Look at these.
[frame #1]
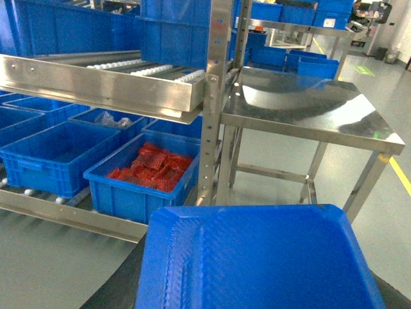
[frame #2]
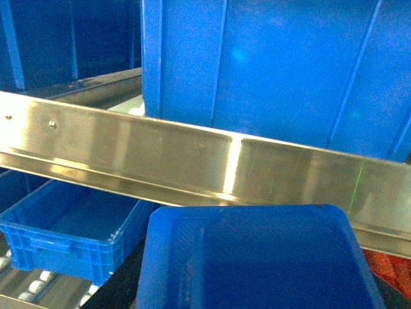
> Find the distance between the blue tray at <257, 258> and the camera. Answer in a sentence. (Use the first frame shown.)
The blue tray at <257, 258> has a depth from the camera of 7.1 centimetres.
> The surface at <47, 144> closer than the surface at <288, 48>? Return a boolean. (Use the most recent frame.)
false
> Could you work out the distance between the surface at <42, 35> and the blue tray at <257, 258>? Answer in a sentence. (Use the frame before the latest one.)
A string stretched from the surface at <42, 35> to the blue tray at <257, 258> would measure 95.2 centimetres.
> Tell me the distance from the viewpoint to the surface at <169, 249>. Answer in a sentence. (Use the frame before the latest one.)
The surface at <169, 249> is at a depth of 7.6 centimetres.
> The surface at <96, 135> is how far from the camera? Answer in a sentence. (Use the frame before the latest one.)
Relative to the camera, the surface at <96, 135> sits at a depth of 137.0 centimetres.
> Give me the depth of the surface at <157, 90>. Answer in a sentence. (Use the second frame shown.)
From where the picture was taken, the surface at <157, 90> is about 30.3 centimetres away.
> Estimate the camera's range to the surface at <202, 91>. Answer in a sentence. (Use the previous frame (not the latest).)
The camera depth at the surface at <202, 91> is 72.0 centimetres.
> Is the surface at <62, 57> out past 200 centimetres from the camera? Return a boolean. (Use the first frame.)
false
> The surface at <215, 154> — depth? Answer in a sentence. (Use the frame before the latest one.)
Measured from the camera, the surface at <215, 154> is 86.6 centimetres away.
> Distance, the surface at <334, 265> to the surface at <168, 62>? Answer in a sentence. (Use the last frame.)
A string stretched from the surface at <334, 265> to the surface at <168, 62> would measure 27.2 centimetres.
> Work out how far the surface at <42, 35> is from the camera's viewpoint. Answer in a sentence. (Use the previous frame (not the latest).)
The distance between the camera and the surface at <42, 35> comes out to 76.7 centimetres.
